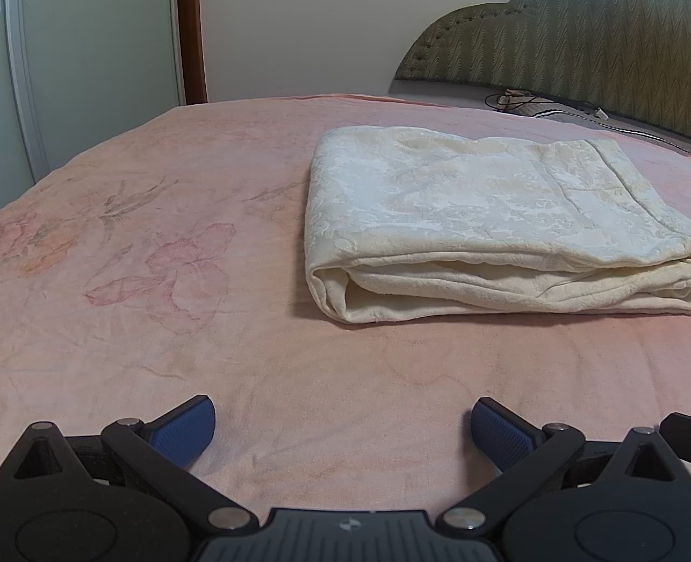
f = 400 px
[request] How far does the camera sit from pixel (x=646, y=171)? [cm] Number only.
[reply] 48.0
[request] how far is pixel (x=294, y=310) from pixel (x=393, y=87) in real life
[cm] Number only.
[reply] 143.9
[request] Is pixel (x=553, y=67) at a shallower depth than pixel (x=271, y=137)? Return a boolean.
[reply] false
[request] Which is closer to where the photo was taken from, pixel (x=329, y=98) or pixel (x=329, y=88)?
[reply] pixel (x=329, y=98)
[request] Find the distance between pixel (x=294, y=310) and the camera. [cm] Number only.
[reply] 18.7
[request] How far is pixel (x=393, y=87) from where the picture was taken? [cm] Number only.
[reply] 139.9
[request] Now find how far pixel (x=329, y=98) is from pixel (x=646, y=171). [cm] Number only.
[reply] 54.1
[request] Can you estimate how far pixel (x=329, y=88) is from pixel (x=553, y=67)? [cm] Number only.
[reply] 86.8
